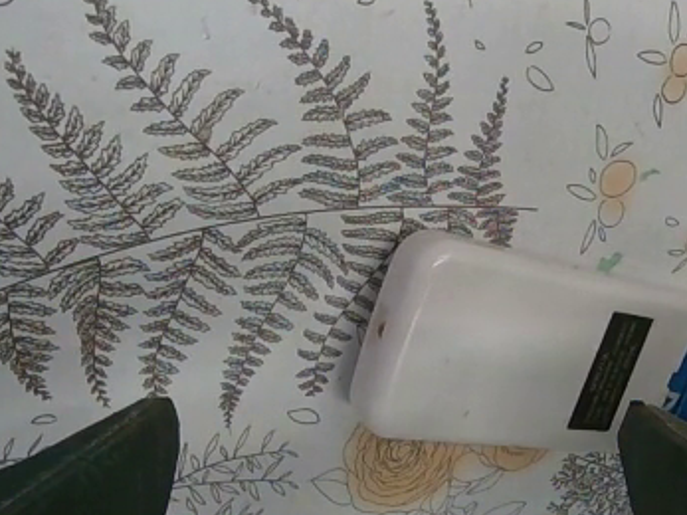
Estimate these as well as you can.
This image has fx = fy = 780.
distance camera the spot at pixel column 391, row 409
191 mm
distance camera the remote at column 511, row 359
200 mm
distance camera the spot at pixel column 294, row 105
177 mm
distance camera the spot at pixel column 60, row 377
176 mm
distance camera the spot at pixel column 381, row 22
178 mm
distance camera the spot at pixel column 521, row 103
199 mm
